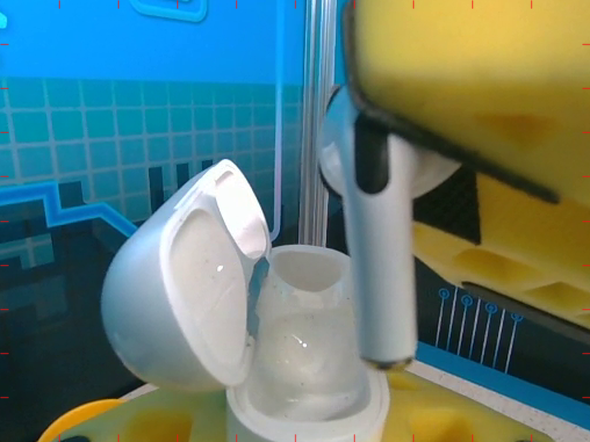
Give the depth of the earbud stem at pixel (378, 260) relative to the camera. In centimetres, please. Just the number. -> 4.2
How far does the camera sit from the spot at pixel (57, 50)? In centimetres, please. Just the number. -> 46.5
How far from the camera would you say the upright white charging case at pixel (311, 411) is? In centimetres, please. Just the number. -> 5.9
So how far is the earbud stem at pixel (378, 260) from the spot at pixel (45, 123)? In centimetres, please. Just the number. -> 51.5
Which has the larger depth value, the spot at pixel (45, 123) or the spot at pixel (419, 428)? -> spot at pixel (45, 123)
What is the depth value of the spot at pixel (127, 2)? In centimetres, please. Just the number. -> 51.1
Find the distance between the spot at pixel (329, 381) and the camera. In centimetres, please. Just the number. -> 6.2
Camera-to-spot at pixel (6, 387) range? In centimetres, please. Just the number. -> 48.6
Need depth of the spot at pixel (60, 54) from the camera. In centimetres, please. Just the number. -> 46.8
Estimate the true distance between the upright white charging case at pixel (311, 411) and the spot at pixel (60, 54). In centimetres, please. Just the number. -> 51.7
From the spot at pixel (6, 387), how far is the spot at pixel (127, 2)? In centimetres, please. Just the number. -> 44.8
